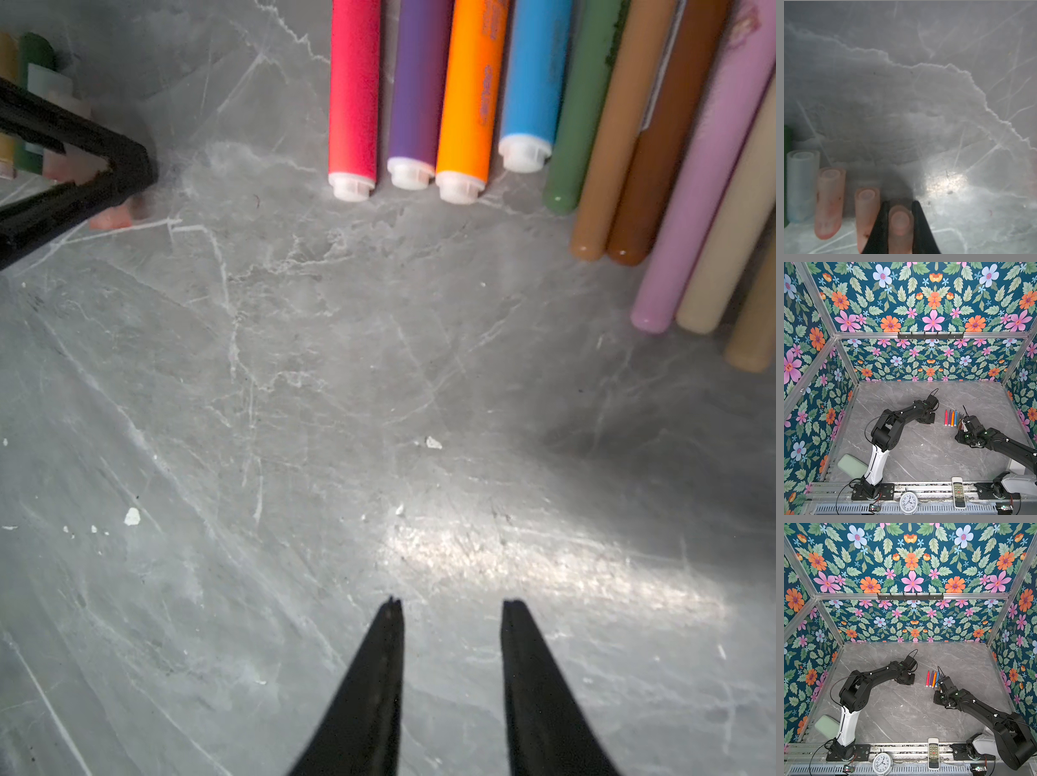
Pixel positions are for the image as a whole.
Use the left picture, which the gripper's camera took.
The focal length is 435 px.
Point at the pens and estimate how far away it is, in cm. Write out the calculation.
Position in the image: (471, 101)
Edges: (444, 97), (497, 104)
Span in pixels = sqrt((497 - 444)^2 + (104 - 97)^2) = 53 px
Real span: about 1.5 cm
Distance = focal length * real span / span in pixels = 435 * 1.5 / 53 = 12.3 cm
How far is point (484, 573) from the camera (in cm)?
14.8
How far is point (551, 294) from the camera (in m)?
0.132
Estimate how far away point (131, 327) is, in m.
0.208
